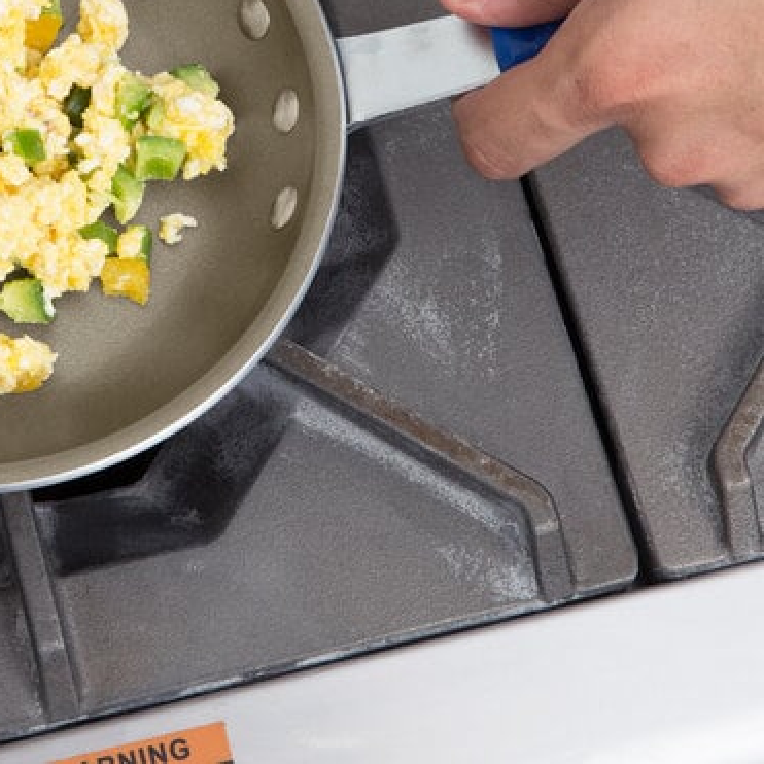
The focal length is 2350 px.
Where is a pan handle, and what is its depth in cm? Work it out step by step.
Location: (429, 62)
Edges: (344, 83), (561, 23)
Size in the image = √((561 − 344)² + (83 − 23)²) = 225 px
True size ≈ 5.8 cm
Depth = focal length × true size / size in the image = 2350 × 5.8 / 225 = 60.6 cm
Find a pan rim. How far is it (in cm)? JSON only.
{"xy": [36, 466], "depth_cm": 58.4}
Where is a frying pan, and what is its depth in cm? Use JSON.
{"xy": [93, 338], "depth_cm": 63.5}
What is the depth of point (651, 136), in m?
0.582
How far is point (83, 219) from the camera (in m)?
0.630
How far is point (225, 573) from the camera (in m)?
0.609
